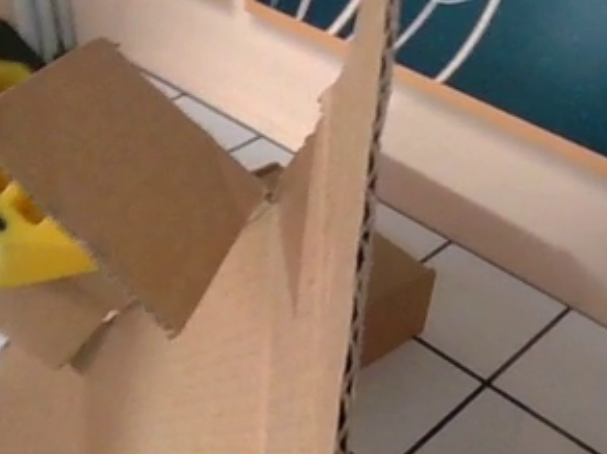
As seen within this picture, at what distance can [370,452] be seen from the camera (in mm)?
448

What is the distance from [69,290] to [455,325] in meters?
0.336

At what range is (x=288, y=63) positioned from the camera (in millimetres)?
656

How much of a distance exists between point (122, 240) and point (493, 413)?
38.4 cm

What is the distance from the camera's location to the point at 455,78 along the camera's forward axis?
1.803 feet

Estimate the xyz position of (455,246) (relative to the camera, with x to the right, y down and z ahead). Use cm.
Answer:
(11.0, 1.5, 60.1)

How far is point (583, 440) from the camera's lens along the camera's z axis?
1.516ft

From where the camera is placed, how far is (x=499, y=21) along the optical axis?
20.07 inches

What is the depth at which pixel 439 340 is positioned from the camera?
0.523 meters

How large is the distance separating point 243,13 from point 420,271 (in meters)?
0.282

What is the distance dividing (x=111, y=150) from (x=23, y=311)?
0.131 meters

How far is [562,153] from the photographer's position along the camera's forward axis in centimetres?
51.3

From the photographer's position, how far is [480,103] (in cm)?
54.3

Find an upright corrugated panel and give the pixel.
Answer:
[336, 286]

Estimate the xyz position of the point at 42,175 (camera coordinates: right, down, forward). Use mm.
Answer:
(-41, -8, 131)
